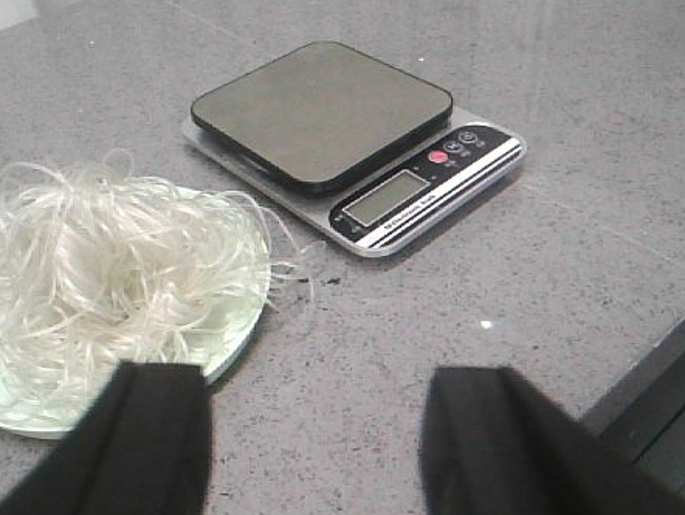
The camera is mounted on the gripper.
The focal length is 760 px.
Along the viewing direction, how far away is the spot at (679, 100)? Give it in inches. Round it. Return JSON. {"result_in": 21}
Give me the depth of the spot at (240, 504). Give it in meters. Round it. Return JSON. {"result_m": 0.33}
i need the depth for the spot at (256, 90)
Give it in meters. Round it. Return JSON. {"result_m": 0.53}
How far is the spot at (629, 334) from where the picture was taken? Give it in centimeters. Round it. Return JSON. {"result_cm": 39}
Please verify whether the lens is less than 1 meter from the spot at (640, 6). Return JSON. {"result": true}
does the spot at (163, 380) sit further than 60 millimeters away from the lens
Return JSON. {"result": true}
